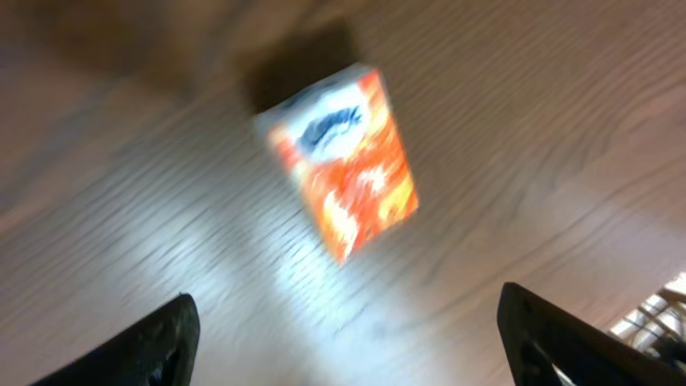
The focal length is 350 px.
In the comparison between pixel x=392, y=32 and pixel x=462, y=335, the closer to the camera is pixel x=392, y=32.
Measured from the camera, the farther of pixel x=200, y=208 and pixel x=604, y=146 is pixel x=604, y=146.
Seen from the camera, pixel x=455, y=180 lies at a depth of 21.7 cm.
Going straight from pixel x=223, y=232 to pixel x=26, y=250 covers 8.1 cm.
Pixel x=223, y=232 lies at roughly 17.6 cm from the camera.
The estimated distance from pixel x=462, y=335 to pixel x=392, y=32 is 24.8 cm.
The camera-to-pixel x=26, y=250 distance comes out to 14.7 cm.
